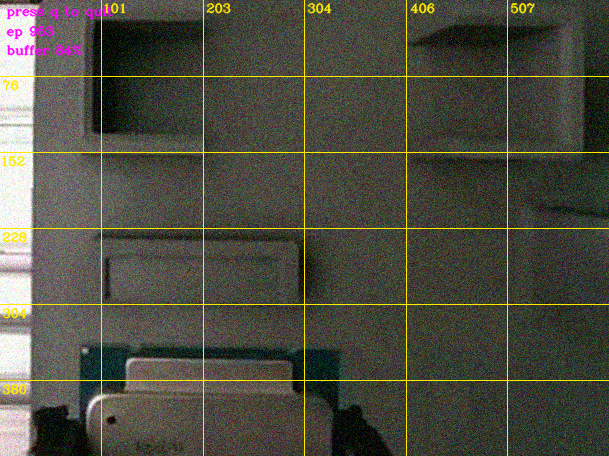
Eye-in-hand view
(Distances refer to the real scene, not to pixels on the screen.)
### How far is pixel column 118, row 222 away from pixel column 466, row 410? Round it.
Roughly 12 centimetres

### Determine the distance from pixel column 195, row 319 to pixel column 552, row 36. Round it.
Roughly 12 centimetres

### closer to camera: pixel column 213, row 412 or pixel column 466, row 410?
Pixel column 213, row 412

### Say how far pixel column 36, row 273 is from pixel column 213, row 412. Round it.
Roughly 11 centimetres

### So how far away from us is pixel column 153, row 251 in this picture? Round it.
Roughly 24 centimetres

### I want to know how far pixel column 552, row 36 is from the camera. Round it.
Roughly 23 centimetres

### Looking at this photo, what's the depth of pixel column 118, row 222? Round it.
Roughly 25 centimetres

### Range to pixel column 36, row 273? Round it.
Roughly 25 centimetres

